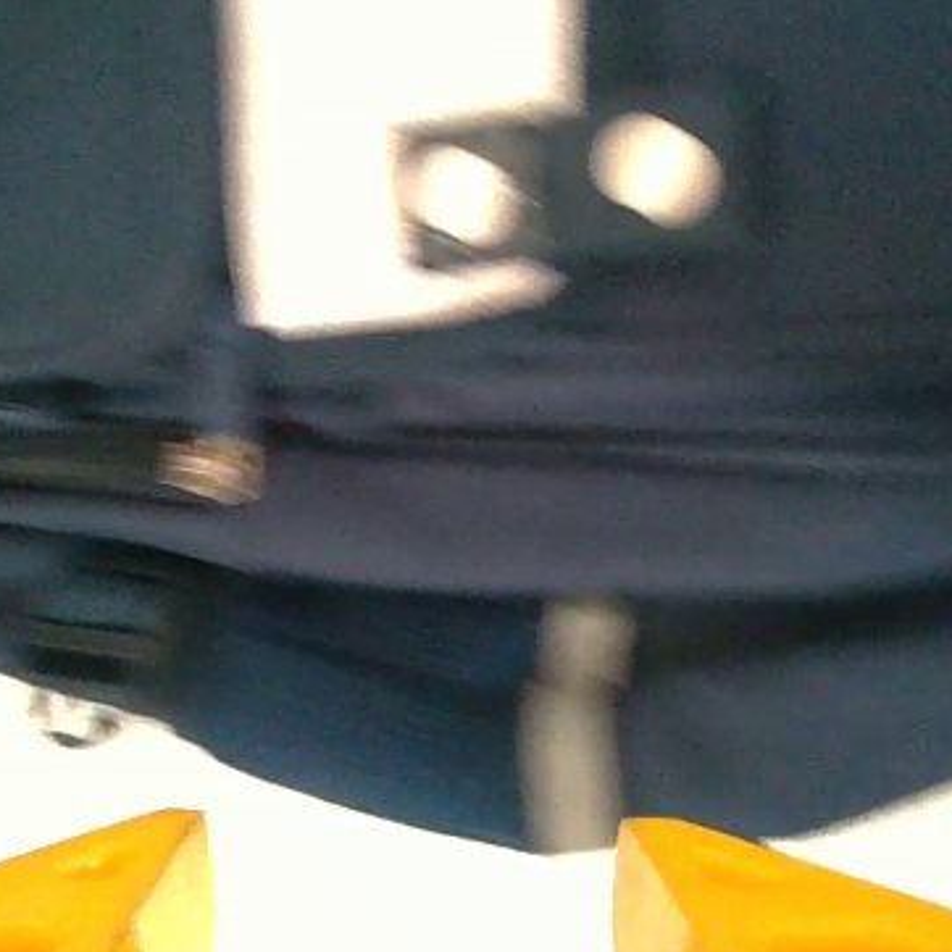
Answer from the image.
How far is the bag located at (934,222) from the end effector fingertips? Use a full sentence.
The gap from the gripper tips to the bag located at (934,222) is around 12.1 cm.
